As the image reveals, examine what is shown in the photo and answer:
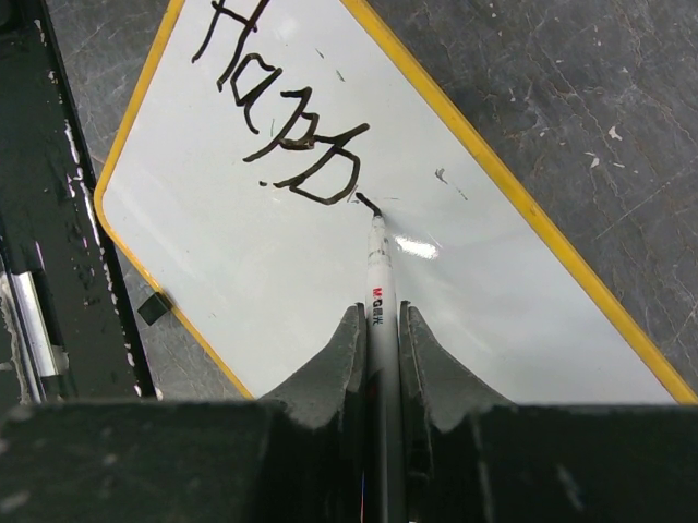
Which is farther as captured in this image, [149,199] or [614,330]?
[149,199]

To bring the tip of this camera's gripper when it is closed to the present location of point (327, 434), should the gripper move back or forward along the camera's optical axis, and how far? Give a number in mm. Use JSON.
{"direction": "back", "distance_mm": 89}

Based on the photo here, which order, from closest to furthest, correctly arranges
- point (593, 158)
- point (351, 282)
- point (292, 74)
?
point (292, 74) → point (351, 282) → point (593, 158)

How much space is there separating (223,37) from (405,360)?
6.22 inches

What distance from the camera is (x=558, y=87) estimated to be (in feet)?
1.04

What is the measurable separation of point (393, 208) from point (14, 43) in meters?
0.30

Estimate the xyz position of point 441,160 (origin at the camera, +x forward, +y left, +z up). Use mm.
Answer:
(167, -33, 36)

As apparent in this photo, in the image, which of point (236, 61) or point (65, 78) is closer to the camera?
point (236, 61)

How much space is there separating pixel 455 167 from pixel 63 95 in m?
0.29

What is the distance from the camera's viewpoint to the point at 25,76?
0.33 m

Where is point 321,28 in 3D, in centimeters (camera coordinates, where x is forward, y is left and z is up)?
(17.1, 1.0, 8.4)

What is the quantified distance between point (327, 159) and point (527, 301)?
0.10m

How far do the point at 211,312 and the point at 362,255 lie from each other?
0.12m

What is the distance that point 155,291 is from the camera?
293mm

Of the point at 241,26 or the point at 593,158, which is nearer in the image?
the point at 241,26

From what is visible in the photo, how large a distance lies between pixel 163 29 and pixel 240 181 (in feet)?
0.23

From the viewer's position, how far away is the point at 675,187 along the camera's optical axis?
0.31m

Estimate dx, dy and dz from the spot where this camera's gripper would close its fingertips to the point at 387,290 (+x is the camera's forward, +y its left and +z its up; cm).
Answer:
(0.1, 0.0, 0.8)

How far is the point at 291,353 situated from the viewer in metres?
0.25

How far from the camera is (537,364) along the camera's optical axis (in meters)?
0.18

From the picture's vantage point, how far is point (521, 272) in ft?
0.55

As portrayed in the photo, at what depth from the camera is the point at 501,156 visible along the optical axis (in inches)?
12.45

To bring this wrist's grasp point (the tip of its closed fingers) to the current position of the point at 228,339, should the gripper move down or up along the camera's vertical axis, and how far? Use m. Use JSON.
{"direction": "down", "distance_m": 0.028}

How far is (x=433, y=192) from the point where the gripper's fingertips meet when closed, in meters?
0.05

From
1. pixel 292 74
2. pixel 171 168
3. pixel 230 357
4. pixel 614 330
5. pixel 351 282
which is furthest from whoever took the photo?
pixel 230 357

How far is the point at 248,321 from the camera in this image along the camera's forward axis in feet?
0.86

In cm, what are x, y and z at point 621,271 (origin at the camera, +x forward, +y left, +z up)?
(31.1, -18.9, -0.7)
